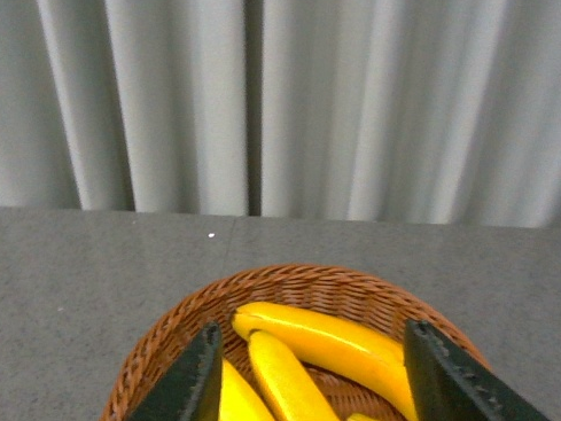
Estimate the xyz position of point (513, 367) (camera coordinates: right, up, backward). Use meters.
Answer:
(0.208, -0.141, -0.409)

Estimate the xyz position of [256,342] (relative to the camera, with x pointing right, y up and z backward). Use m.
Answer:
(-0.019, -0.102, -0.349)

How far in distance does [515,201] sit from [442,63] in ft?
0.73

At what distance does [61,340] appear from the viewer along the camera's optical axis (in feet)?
1.34

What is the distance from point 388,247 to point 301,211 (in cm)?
13.7

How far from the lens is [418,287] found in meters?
0.50

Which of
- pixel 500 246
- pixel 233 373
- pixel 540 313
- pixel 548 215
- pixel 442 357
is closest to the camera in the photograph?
pixel 442 357

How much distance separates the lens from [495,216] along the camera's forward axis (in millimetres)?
645

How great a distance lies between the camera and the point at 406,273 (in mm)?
525

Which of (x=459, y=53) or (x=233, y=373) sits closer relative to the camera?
(x=233, y=373)

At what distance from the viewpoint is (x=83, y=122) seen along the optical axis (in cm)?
56.7

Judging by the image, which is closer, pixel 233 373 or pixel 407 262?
pixel 233 373

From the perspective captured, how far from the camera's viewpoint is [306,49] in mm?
534

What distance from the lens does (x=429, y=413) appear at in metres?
0.09

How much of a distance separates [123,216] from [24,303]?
191 mm

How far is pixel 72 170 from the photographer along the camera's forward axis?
64.6 cm

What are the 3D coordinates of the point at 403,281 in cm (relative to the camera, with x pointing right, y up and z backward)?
(13.6, -7.9, -51.1)

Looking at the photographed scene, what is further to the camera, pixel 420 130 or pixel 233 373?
pixel 420 130

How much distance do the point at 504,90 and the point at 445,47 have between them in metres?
0.09

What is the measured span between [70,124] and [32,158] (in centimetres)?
10.0

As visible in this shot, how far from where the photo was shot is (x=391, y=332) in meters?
0.39

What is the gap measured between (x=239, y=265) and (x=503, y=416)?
46.6 cm

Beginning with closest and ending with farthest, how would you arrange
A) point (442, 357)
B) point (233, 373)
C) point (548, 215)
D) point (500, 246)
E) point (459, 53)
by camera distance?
point (442, 357), point (233, 373), point (459, 53), point (500, 246), point (548, 215)
